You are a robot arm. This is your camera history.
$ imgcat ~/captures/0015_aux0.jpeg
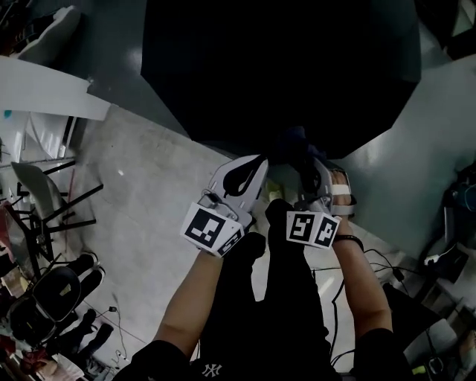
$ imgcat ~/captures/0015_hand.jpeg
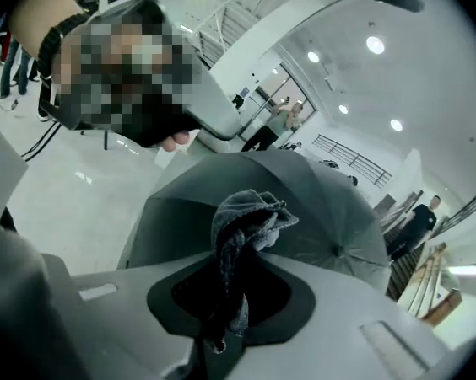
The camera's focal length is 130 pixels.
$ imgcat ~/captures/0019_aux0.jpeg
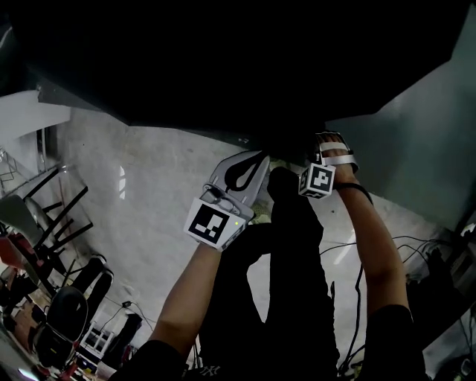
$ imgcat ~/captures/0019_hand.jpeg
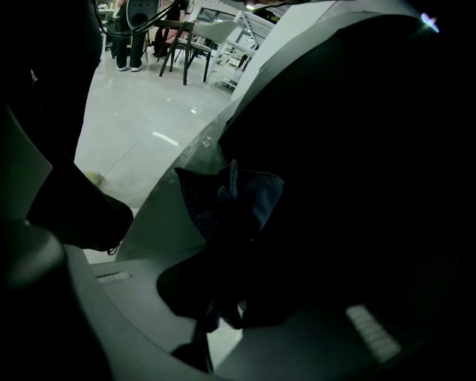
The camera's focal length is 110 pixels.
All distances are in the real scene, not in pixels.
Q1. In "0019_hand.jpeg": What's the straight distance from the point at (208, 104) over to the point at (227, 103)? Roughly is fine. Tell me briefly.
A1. Just about 28 cm.

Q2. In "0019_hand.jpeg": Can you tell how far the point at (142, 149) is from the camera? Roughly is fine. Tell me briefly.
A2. The camera is 42 cm from the point at (142, 149).

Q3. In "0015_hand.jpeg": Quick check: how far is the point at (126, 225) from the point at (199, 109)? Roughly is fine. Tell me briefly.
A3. Roughly 97 cm in a straight line.

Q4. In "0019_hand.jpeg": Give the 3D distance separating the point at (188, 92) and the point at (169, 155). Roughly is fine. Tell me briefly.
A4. That's roughly 87 cm.

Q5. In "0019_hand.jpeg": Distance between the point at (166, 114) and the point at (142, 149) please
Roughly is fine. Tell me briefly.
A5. I'd say 35 cm.

